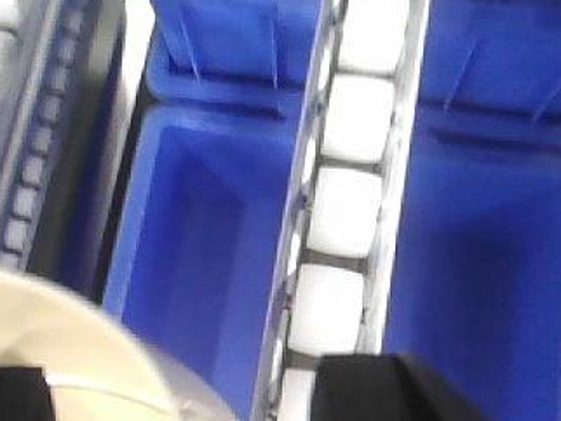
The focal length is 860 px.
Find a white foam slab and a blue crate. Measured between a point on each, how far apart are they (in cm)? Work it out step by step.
White foam slab: pixel (326, 310), depth ≈ 28.9 cm
Blue crate: pixel (497, 235), depth ≈ 74.8 cm
Difference in the image plane ≈ 22.7 cm
Depth difference = 74.8 - 28.9 = 45.9 cm
Distance = √(difference in the image plane² + depth difference²) = √(22.7² + 45.9²) = 51.2 cm
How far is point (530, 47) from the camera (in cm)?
54.2
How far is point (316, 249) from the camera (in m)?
0.302
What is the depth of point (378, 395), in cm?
10.7
